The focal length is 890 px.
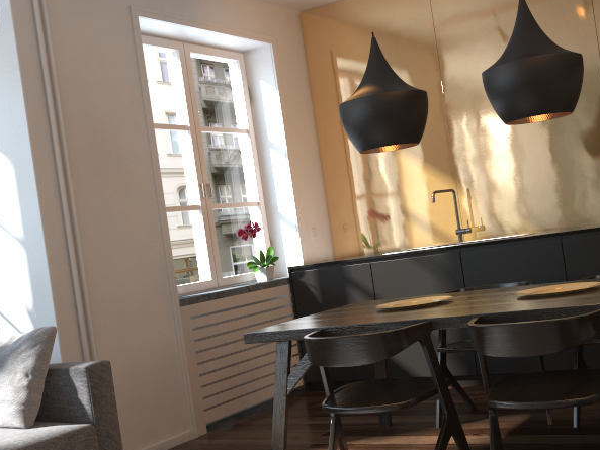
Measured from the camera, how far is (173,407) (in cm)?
506

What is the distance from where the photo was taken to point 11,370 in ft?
12.5

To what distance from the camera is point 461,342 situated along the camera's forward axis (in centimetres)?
476

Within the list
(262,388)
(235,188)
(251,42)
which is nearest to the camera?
(262,388)

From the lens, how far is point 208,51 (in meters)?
6.22

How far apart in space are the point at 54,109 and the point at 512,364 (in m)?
3.04

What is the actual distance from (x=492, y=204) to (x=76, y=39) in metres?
2.99

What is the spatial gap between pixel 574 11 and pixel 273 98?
211cm

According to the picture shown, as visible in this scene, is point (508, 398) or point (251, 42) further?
point (251, 42)

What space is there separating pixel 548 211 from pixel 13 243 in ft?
11.2

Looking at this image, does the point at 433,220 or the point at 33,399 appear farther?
the point at 433,220

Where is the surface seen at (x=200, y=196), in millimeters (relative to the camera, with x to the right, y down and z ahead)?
(-657, -186, 5922)

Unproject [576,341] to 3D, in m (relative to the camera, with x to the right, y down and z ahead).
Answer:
(0.91, 0.38, 2.94)

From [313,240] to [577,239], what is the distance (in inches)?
81.6

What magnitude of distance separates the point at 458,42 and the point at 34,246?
330 cm

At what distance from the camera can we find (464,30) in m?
6.20

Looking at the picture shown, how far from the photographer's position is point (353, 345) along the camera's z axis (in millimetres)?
3312

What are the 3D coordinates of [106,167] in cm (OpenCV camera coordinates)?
(-105, -31, 487)

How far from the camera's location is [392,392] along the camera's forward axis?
3.53m

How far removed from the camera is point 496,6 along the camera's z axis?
6.08 metres

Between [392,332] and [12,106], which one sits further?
[12,106]

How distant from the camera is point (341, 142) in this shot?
22.2 feet

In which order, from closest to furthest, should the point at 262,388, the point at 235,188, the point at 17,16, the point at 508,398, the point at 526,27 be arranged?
the point at 508,398 → the point at 526,27 → the point at 17,16 → the point at 262,388 → the point at 235,188
